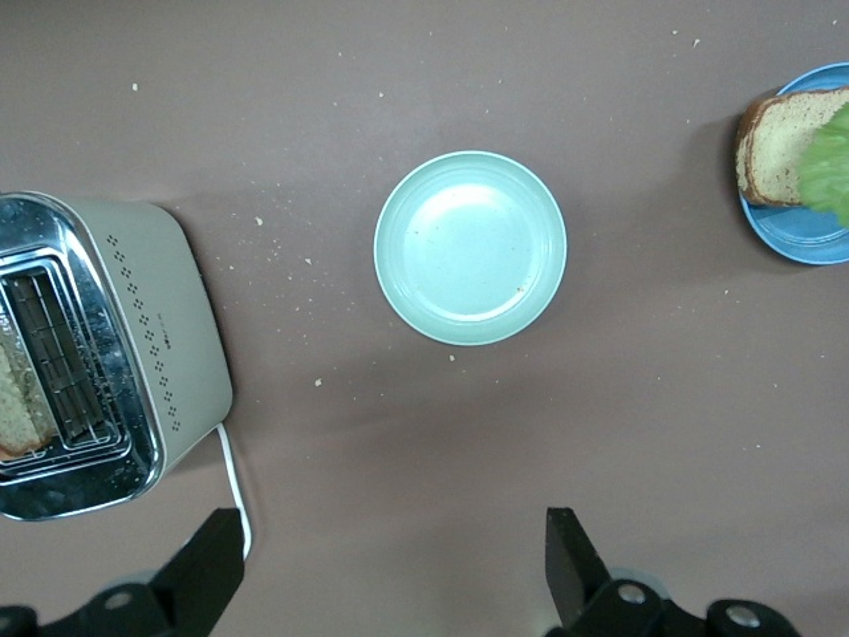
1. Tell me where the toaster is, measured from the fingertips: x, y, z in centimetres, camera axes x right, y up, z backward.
(-21.4, 4.5, -23.9)
